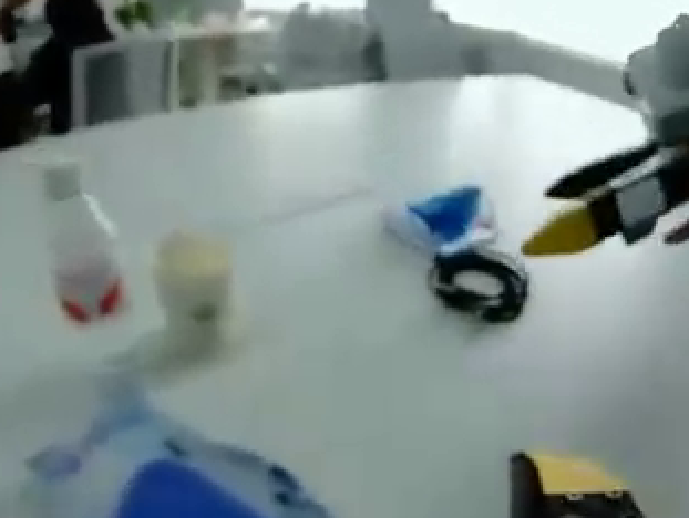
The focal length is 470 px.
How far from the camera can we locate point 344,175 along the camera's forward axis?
70.4 centimetres

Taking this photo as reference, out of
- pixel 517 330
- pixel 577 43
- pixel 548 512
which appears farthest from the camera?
pixel 577 43

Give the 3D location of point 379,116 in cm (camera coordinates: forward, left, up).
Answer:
(104.1, -8.9, 32.1)

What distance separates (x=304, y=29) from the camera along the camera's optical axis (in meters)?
2.479

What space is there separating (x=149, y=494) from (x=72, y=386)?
0.429 ft

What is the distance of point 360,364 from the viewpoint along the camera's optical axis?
0.370 meters

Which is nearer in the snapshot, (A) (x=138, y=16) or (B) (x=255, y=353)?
(B) (x=255, y=353)

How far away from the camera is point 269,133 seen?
2.871 feet

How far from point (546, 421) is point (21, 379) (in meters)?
0.417

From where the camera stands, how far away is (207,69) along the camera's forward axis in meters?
3.071

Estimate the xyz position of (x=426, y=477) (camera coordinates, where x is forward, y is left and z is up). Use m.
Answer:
(0.284, -0.060, -0.141)

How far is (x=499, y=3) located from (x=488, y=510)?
2.735 m

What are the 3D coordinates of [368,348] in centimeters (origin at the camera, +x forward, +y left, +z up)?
(38.7, -2.2, -7.4)

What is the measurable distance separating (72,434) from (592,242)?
35.8 centimetres

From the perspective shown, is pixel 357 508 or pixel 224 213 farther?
pixel 224 213

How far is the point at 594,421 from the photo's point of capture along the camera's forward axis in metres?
0.330

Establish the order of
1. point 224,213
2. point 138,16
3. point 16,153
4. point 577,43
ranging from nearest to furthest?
1. point 224,213
2. point 16,153
3. point 577,43
4. point 138,16

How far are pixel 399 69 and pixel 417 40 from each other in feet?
0.555

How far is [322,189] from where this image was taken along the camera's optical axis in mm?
656

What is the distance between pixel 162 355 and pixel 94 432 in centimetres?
10.6

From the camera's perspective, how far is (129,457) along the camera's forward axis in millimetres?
251

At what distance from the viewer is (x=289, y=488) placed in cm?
25.6

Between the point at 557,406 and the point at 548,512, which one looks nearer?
the point at 548,512
